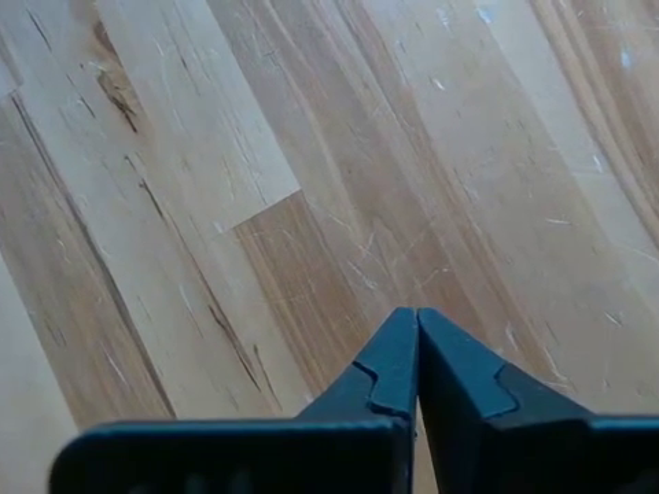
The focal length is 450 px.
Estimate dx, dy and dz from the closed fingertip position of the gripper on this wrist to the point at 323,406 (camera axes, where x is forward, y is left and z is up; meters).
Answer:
(-0.046, 0.024, -0.003)

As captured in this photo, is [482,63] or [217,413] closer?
[482,63]

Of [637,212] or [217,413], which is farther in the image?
[217,413]

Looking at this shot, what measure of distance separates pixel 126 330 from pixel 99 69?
10.8 centimetres

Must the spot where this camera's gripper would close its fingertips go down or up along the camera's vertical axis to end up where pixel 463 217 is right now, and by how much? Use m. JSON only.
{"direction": "up", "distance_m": 0.030}

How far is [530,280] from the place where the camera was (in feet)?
0.48

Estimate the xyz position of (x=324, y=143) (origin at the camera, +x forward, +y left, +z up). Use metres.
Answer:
(0.167, 0.001, 0.039)

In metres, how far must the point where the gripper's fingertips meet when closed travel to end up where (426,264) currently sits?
0.05

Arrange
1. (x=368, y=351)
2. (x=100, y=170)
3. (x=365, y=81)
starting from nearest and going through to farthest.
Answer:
(x=368, y=351), (x=365, y=81), (x=100, y=170)

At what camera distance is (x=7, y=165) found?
0.676 ft

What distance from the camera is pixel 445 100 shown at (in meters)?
0.15

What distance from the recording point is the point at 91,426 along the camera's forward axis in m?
0.19

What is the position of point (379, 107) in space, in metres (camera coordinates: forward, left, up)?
(0.161, -0.019, 0.051)

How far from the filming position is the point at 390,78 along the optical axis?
0.526 feet

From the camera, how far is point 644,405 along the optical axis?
13.4cm

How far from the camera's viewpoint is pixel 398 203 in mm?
159

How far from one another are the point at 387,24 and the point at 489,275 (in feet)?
0.32

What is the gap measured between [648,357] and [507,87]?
10.3 cm

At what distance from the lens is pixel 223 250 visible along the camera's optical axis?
17.7 cm

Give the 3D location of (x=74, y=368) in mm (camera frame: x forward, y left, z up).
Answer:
(195, 104, -50)

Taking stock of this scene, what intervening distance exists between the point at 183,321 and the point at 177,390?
2.7 cm

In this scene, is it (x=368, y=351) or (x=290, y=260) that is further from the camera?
(x=290, y=260)

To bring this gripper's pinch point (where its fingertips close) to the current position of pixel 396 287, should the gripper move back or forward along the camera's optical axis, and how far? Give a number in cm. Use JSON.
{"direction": "forward", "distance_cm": 5.1}

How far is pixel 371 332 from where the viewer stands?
0.16m

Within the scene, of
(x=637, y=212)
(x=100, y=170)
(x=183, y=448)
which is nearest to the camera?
(x=183, y=448)

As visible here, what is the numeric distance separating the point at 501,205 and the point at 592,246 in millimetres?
33

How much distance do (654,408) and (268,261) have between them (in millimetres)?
143
